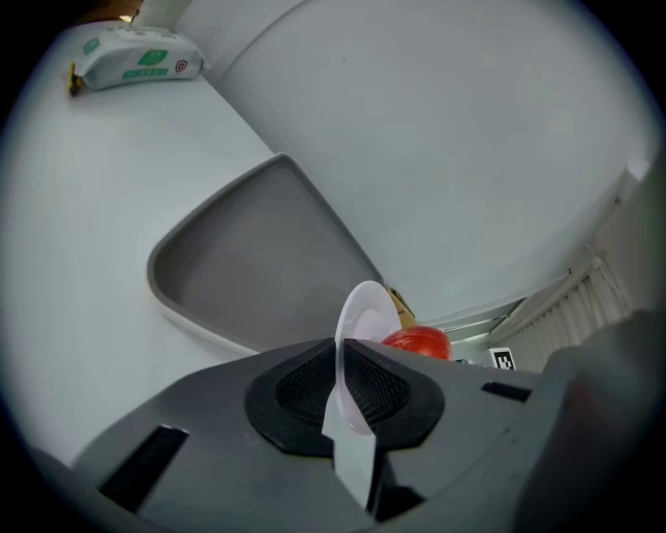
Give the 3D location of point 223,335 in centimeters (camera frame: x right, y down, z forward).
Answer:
(-9.3, 5.9, 10.8)

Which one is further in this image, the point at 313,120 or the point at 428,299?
the point at 428,299

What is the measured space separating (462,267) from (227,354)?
933mm

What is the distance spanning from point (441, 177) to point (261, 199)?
46.4 cm

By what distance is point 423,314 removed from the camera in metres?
1.225

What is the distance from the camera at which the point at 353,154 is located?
0.342 m

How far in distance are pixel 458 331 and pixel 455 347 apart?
5.044 ft

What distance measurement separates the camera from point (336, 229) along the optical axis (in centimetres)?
31.0

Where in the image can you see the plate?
(366,313)

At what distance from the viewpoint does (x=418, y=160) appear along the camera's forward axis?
334 millimetres

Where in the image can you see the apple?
(418, 340)

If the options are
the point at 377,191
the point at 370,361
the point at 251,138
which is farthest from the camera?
the point at 377,191

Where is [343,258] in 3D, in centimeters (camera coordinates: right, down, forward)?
(1.8, -1.4, 30.3)

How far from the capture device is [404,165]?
0.349 metres

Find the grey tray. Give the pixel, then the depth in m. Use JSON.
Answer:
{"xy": [249, 272], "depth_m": 0.139}

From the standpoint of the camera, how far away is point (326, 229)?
278 mm

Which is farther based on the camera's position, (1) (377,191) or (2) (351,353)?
(1) (377,191)

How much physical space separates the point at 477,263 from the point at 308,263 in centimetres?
87.4

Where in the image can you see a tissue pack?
(136, 58)

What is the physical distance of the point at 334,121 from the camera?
28.1 centimetres

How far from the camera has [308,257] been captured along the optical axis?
0.218 meters
